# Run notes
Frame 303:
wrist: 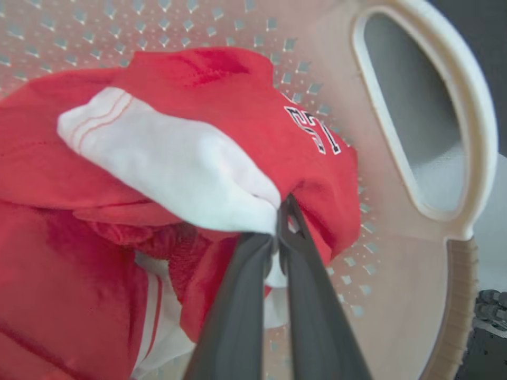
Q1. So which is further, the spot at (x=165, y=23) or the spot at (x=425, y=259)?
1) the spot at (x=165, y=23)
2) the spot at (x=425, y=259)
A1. 1)

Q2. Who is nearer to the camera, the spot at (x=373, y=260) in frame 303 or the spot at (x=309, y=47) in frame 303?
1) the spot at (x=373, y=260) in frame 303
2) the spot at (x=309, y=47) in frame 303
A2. 2)

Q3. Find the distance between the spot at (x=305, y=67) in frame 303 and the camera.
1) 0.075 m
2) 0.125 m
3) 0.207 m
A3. 2)

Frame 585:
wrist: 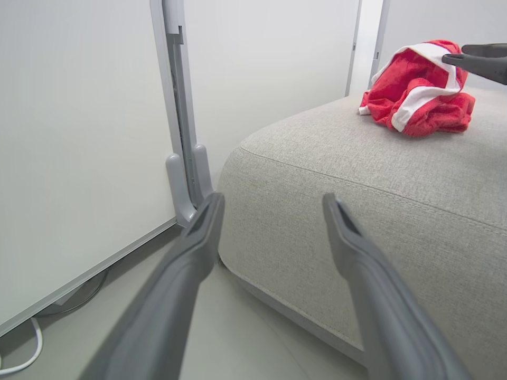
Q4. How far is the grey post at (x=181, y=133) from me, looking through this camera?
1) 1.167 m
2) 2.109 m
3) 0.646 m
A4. 3)

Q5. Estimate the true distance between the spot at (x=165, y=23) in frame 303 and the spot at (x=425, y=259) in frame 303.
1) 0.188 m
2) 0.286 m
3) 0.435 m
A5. 1)

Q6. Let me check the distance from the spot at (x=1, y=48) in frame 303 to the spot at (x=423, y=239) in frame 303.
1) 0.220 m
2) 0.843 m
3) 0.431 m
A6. 1)

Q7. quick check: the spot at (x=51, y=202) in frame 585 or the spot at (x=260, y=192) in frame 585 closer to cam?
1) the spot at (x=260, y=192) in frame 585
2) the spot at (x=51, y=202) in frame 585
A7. 1)

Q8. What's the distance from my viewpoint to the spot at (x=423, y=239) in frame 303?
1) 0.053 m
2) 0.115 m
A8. 2)

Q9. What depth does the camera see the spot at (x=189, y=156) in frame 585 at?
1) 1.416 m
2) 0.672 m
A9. 2)

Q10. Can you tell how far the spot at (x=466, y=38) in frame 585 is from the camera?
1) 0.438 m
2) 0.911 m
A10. 2)

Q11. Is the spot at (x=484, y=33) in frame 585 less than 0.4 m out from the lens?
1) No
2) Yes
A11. 1)

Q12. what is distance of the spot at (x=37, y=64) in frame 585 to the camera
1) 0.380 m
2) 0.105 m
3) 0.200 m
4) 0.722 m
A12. 1)

